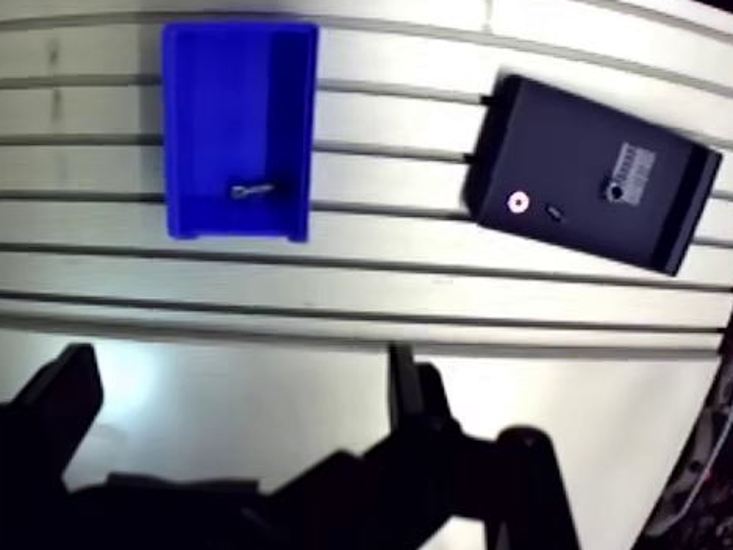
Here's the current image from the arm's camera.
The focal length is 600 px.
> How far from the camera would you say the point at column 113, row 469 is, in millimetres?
About 577 millimetres.
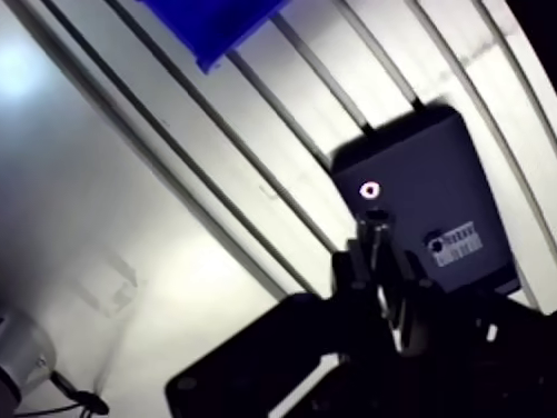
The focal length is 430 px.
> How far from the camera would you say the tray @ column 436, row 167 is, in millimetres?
About 373 millimetres.
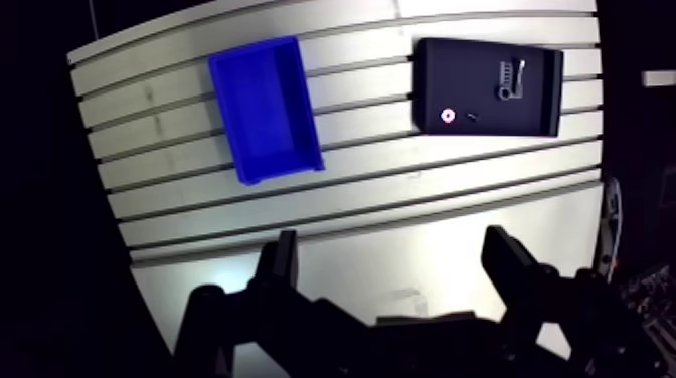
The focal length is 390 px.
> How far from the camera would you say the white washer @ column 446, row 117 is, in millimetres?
About 492 millimetres.
